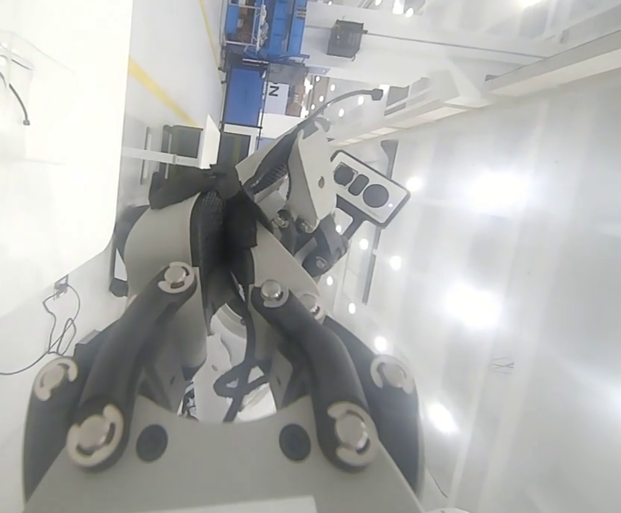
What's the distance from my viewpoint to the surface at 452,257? 515.4 cm
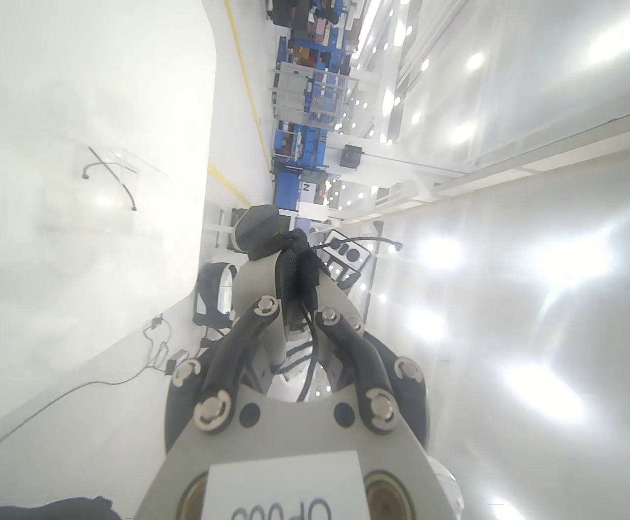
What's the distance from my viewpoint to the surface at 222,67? 206.6 cm
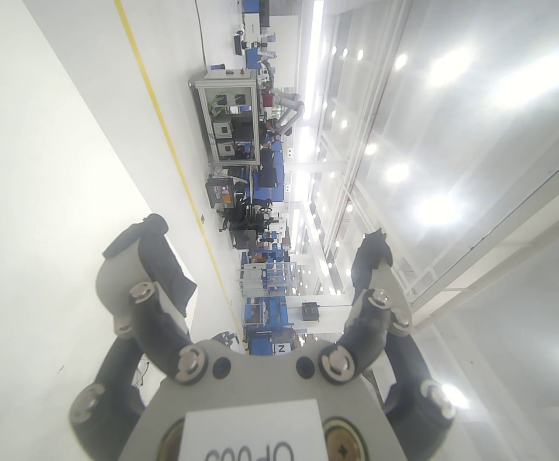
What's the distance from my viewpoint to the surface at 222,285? 384.9 cm
